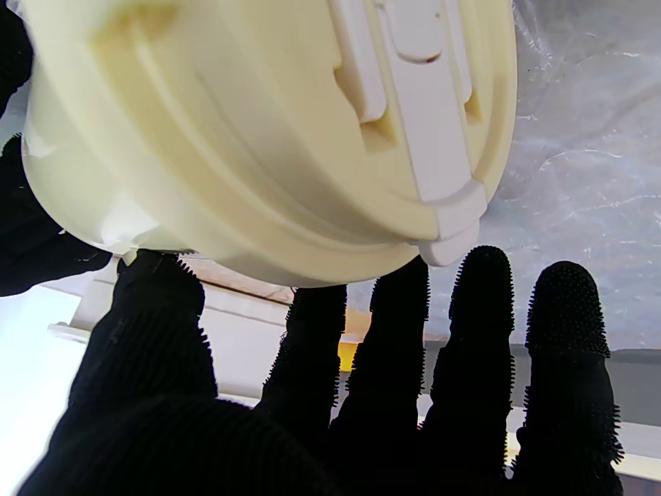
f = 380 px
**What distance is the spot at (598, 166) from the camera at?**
146 mm

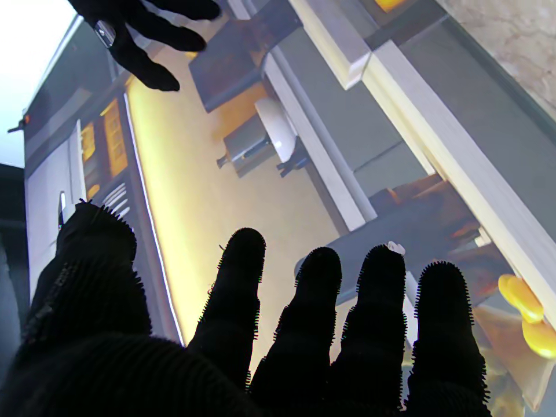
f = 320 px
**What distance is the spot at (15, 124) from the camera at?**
1459 mm

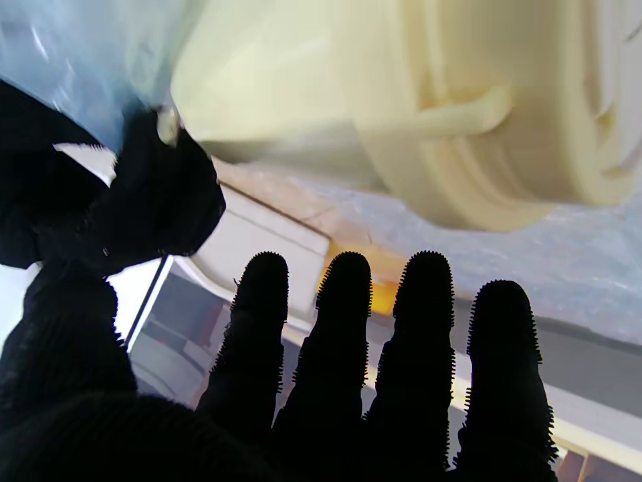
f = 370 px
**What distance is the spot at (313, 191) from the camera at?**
374 mm

